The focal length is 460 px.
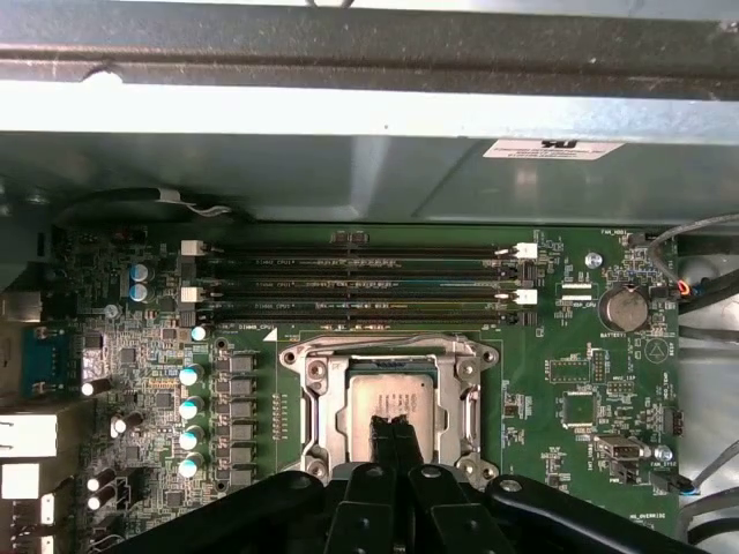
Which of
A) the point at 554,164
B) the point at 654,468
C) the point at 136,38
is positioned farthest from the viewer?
the point at 654,468

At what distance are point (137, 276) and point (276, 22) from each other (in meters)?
0.171

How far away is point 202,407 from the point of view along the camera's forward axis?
214mm

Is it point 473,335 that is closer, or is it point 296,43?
point 296,43

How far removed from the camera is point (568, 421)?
0.733 ft

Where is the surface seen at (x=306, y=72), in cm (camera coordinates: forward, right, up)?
(6.8, -0.9, 3.2)

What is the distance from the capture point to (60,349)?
21.0 cm

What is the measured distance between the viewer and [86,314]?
0.214 meters

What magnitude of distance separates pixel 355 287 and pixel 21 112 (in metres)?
0.160

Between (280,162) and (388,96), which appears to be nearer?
(388,96)

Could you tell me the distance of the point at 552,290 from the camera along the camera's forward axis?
22.4 centimetres

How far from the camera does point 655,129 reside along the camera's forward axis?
7.1cm

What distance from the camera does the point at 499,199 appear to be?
17.1cm

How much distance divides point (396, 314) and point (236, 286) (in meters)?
0.077

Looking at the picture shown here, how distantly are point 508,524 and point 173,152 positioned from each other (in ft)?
0.424

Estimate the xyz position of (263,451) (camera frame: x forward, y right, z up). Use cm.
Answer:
(21.6, -4.9, -7.9)

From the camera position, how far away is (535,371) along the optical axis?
223 mm

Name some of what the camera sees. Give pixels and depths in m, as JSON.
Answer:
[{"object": "cpu", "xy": [390, 398], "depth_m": 0.211}]
